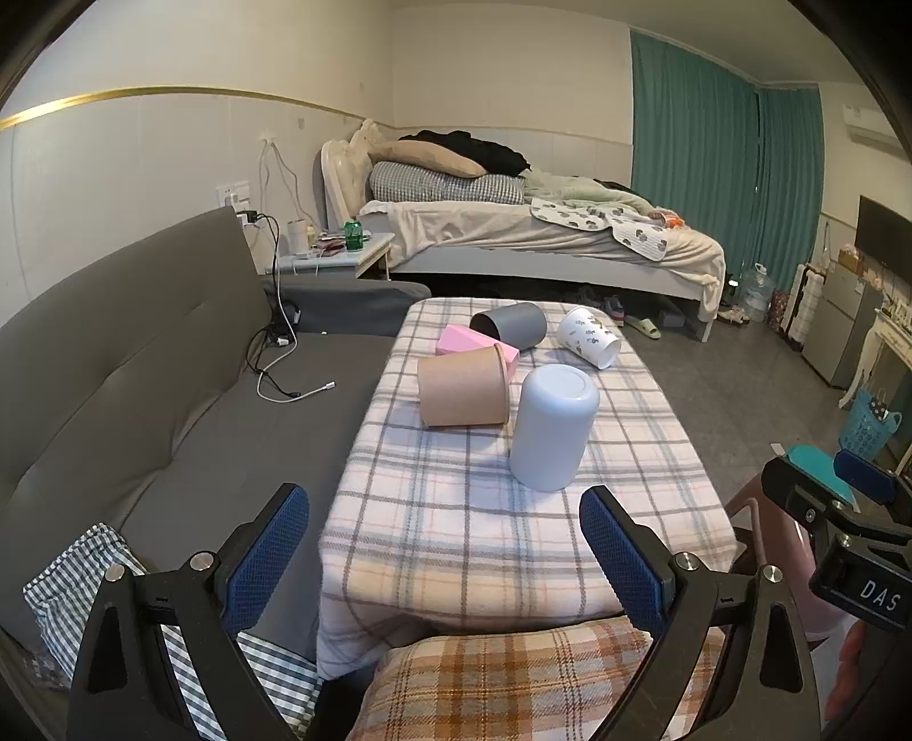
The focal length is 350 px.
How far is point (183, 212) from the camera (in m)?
0.700
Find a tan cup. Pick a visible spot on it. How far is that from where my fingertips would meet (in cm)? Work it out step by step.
Where the fingertips would meet: pixel (442, 482), depth ≈ 13.1 cm
Tan cup: pixel (463, 389), depth ≈ 34.7 cm
Ahead = object depth − fingertip depth = 34.7 − 13.1 = 21.6 cm
Right of the fingertips ≈ 2.1 cm
Down from the fingertips ≈ -3.6 cm
Distance = √(ahead² + right² + down²) = √(21.6² + 2.1² + (-3.6)²) = 22.0 cm
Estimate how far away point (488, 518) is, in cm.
29.2
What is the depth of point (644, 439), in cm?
36.3
